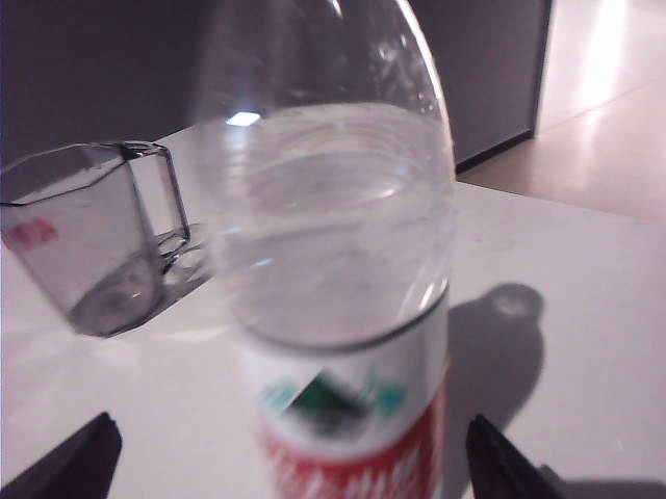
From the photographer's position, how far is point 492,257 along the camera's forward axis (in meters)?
0.340

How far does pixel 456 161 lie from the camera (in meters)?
2.075

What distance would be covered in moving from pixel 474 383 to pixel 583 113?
9.496 ft

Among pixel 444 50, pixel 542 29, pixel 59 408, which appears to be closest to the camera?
pixel 59 408

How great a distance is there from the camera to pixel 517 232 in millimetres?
361

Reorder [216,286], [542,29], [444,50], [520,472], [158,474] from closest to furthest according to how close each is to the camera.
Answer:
[520,472], [158,474], [216,286], [444,50], [542,29]

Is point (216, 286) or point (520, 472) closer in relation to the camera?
point (520, 472)

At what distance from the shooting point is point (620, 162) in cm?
219.1

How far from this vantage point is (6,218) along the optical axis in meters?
0.245

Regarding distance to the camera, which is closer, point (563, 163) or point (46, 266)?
point (46, 266)

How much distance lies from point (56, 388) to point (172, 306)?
8.2 centimetres

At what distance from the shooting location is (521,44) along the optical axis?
2.006 metres

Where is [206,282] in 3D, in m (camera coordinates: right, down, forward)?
(-0.097, 0.025, 0.348)

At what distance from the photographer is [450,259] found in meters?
0.339

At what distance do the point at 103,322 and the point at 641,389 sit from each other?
1.009 feet

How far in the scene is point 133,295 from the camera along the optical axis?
307mm

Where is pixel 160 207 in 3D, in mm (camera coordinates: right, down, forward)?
(-171, -39, 455)

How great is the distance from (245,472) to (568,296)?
8.49 inches

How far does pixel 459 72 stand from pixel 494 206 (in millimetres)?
1615

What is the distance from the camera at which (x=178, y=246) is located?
1.283 feet

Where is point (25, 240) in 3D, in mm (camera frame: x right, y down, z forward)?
(-167, -4, 254)

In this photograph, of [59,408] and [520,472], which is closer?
[520,472]
